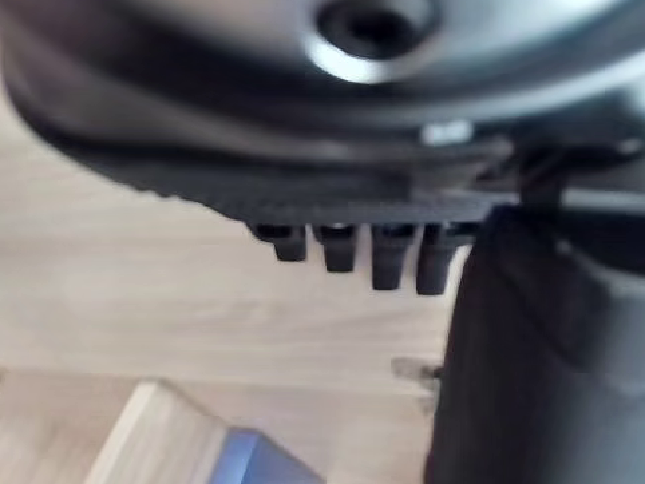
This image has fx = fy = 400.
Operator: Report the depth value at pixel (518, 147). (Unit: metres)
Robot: 0.05 metres.
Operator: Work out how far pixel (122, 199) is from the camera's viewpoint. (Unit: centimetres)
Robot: 19 centimetres.
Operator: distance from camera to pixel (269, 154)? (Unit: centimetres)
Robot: 6 centimetres.
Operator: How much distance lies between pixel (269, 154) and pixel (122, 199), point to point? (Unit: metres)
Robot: 0.15 metres.
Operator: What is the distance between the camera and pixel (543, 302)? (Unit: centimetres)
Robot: 4 centimetres.
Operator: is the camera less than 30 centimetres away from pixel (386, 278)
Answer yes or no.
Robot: Yes.
